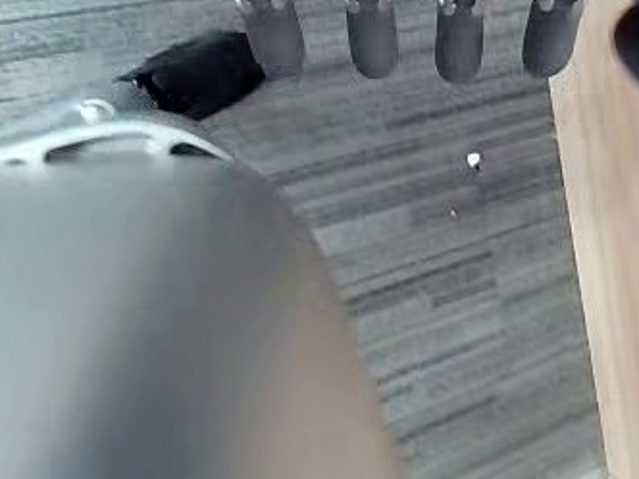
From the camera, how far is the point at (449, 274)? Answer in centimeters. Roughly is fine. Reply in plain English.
In this image, the depth of the point at (449, 274) is roughly 68 cm.
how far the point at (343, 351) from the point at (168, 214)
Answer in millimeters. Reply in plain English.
Taking depth into account, the point at (343, 351) and the point at (168, 214) are 46 mm apart.
